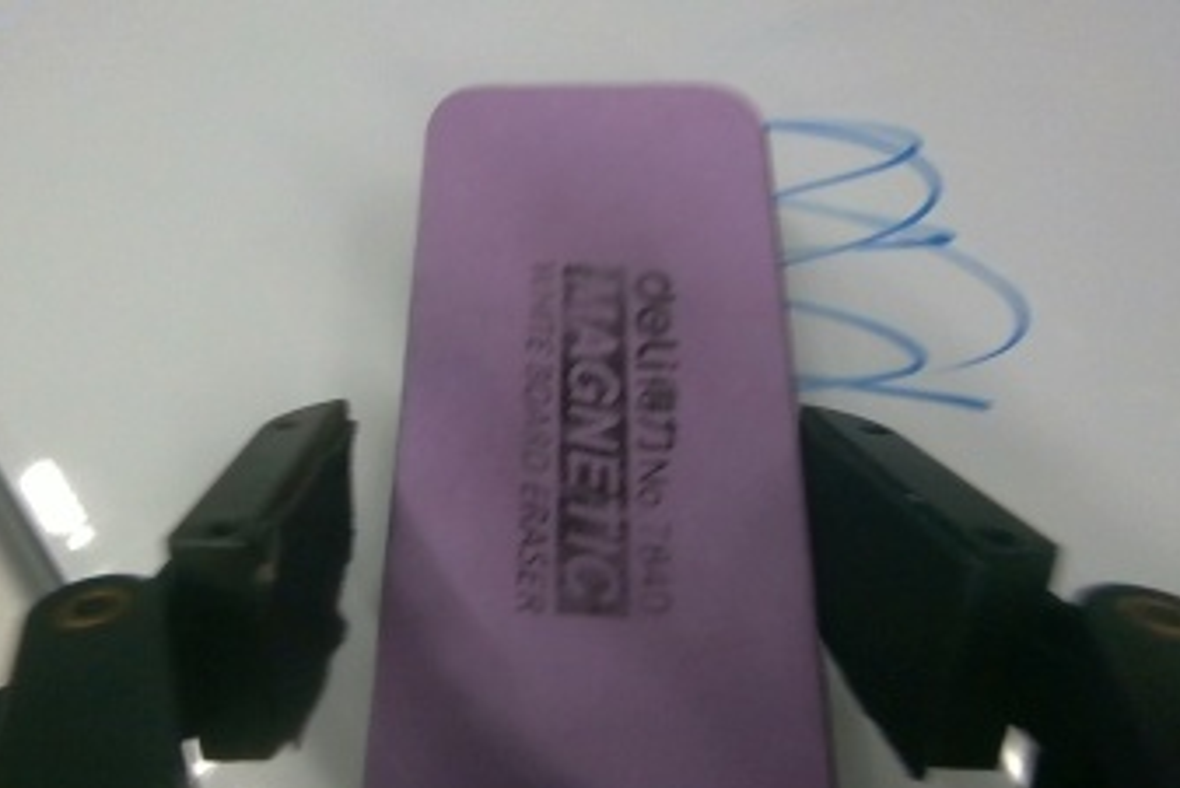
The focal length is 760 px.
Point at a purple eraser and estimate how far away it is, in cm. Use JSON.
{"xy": [600, 681], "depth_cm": 7.7}
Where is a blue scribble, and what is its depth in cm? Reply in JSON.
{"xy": [905, 232], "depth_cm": 13.8}
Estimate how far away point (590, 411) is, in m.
0.085
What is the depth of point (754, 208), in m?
0.090
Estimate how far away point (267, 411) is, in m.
0.132
